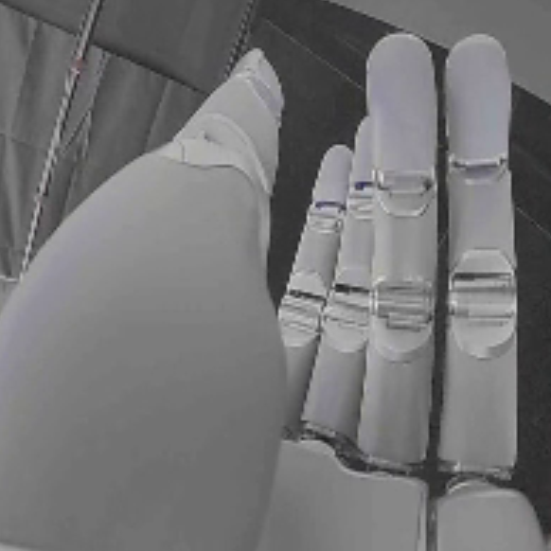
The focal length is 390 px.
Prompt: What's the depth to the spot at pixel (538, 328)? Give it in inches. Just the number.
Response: 26.6

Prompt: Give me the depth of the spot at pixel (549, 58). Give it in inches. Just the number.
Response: 11.4

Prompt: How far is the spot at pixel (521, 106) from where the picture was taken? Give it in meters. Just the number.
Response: 0.675

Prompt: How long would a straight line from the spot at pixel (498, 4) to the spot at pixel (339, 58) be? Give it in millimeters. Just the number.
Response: 645

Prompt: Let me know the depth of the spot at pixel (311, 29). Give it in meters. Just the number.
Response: 0.924

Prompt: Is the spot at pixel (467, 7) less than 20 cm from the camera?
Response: no

